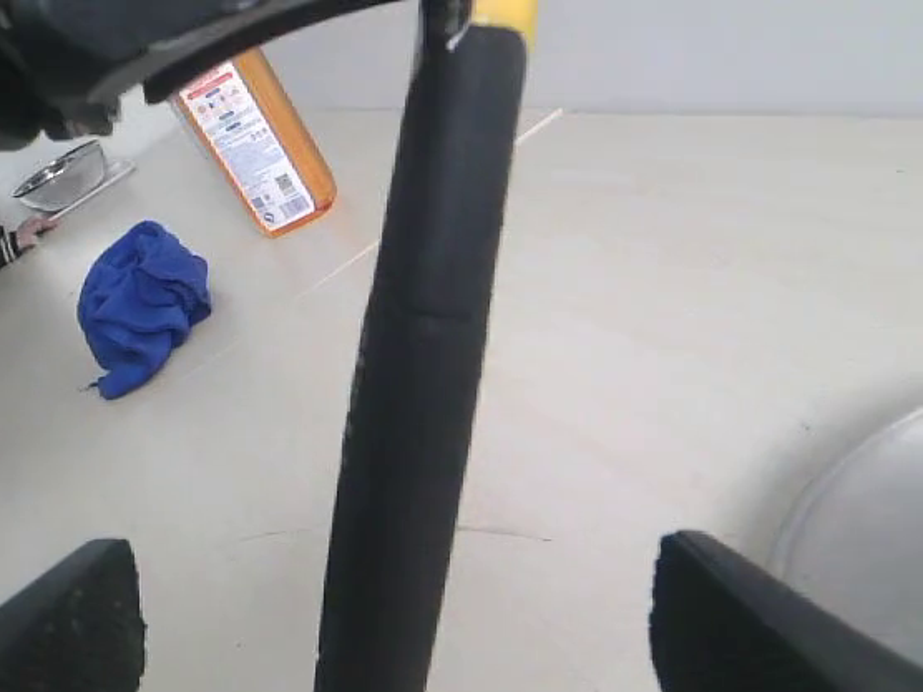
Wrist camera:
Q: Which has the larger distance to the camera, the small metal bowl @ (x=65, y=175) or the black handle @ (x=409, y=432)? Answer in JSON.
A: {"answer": "small metal bowl"}
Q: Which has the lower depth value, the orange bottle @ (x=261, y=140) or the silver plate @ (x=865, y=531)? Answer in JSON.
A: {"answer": "silver plate"}
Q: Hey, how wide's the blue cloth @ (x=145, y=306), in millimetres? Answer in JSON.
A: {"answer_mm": 141}
